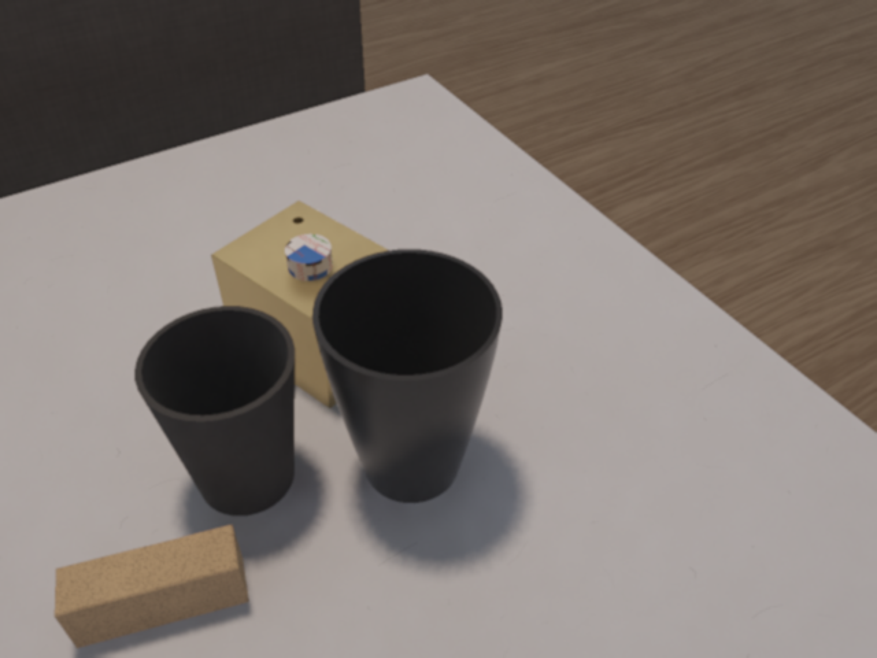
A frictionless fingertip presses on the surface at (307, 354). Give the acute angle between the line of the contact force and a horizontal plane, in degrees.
0 degrees
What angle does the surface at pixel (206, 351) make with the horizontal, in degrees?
83 degrees
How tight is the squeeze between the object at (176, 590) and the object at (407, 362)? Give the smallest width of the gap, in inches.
2.6 in
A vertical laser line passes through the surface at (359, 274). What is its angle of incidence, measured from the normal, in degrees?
86 degrees
